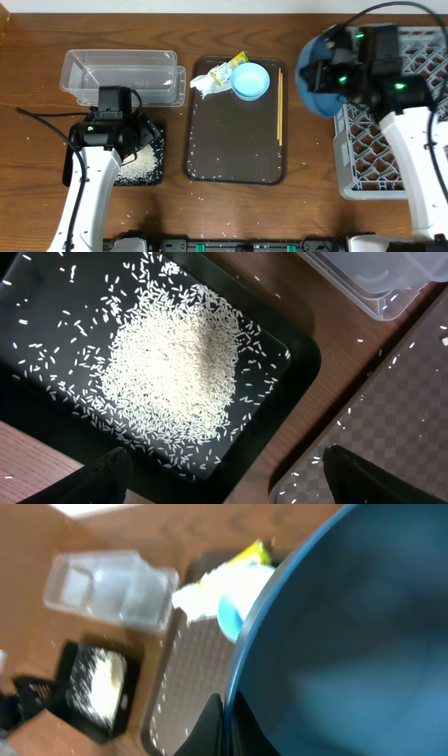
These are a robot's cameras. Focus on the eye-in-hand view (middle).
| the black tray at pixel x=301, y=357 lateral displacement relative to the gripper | right 7.1 cm |
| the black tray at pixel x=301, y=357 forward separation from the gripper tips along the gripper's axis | 12.9 cm |
